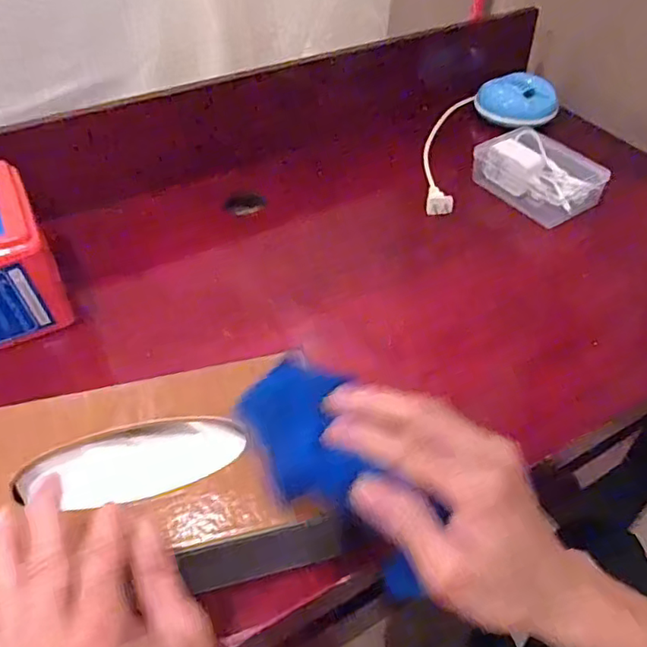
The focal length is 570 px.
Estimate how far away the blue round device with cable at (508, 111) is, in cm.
74.1
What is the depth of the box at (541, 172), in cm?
66.2
